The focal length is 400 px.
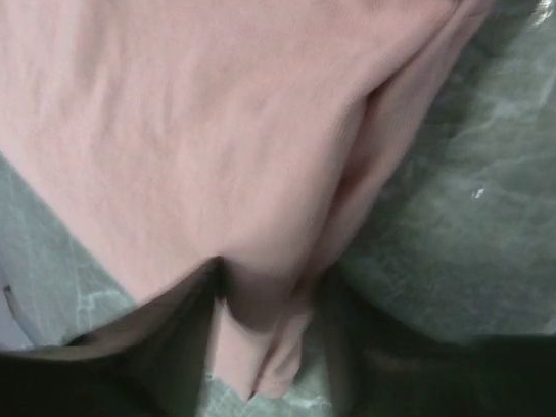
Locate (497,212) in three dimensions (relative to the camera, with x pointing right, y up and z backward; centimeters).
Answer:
(5.5, -0.1, -10.0)

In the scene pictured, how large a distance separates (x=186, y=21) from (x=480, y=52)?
0.08m

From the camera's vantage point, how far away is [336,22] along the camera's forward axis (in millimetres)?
89

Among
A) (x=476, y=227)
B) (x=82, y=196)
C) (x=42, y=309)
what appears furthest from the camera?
(x=42, y=309)

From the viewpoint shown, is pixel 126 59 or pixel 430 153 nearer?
pixel 430 153

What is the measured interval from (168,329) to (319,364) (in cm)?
10.7

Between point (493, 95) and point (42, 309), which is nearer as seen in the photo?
point (493, 95)

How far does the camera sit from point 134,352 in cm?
6.6

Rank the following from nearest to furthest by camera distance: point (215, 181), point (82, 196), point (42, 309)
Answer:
point (215, 181), point (82, 196), point (42, 309)

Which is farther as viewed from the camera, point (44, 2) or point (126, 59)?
point (44, 2)

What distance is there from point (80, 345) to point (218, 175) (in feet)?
0.24

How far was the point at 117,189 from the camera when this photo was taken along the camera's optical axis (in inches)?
7.01

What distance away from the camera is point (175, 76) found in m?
0.13

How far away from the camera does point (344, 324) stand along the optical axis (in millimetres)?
86

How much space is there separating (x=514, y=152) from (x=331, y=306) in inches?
2.20

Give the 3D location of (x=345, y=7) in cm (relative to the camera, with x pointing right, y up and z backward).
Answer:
(1.5, 4.3, -8.6)

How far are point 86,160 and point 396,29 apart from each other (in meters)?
0.15

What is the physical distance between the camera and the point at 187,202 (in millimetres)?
150

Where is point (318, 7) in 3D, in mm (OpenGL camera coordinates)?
(9, 45, -91)

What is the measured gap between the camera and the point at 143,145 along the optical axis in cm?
15.8

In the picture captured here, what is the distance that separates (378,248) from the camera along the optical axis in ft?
0.42

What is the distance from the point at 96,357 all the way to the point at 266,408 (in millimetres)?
187

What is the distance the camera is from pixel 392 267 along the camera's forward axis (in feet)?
0.42
